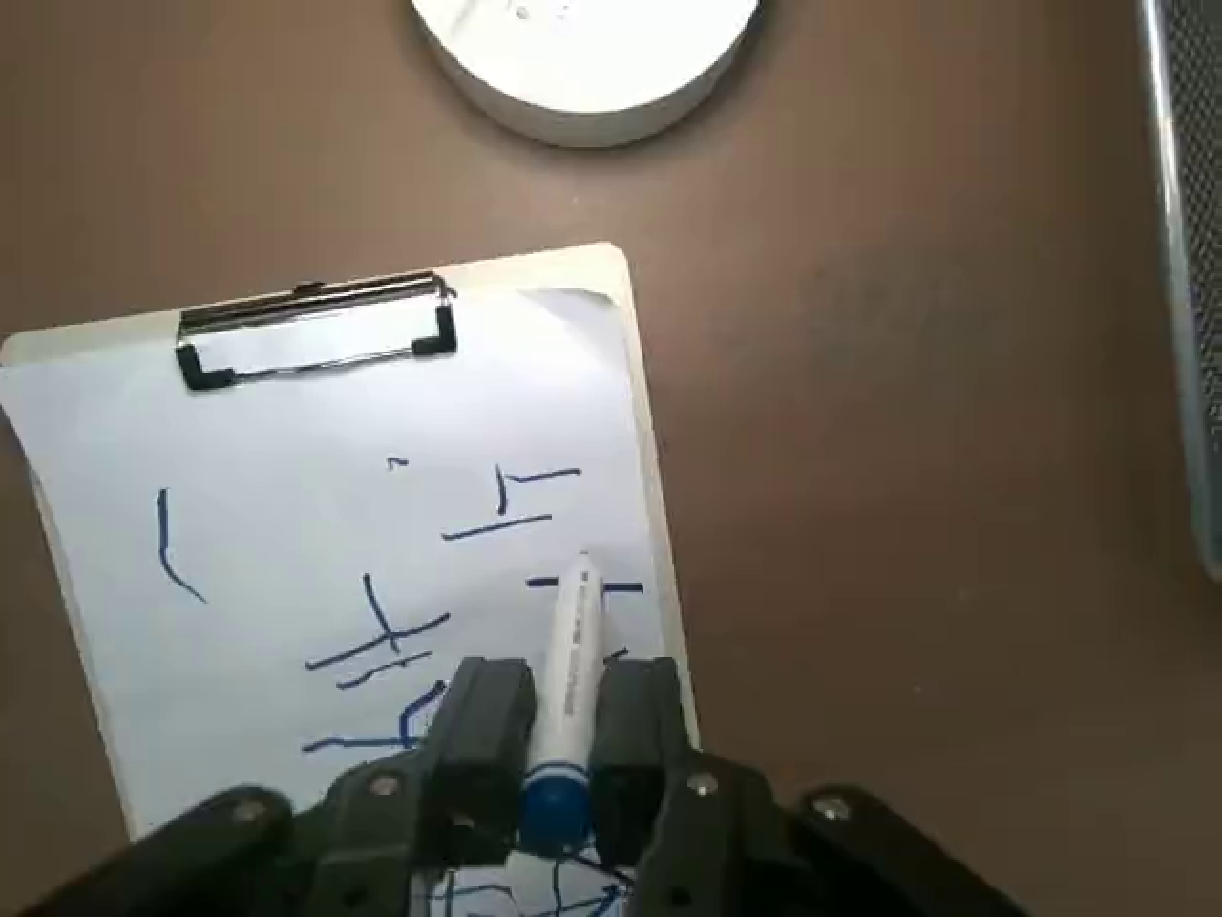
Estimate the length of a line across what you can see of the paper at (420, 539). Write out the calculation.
Real span ≈ 21.2 cm
Edges: (75, 601), (645, 500)
Apparent span = √((645 − 75)² + (601 − 500)²) = 579 px
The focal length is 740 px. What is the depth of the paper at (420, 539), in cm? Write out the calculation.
Depth = focal length × real span ÷ apparent span = 740 × 21.2 ÷ 579 = 27.1 cm
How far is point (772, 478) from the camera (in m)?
0.278
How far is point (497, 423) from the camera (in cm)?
26.7
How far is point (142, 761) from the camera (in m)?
0.278
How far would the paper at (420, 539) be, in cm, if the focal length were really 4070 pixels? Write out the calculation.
Depth = focal length × real span ÷ apparent span = 4070 × 21.2 ÷ 579 = 149.0 cm
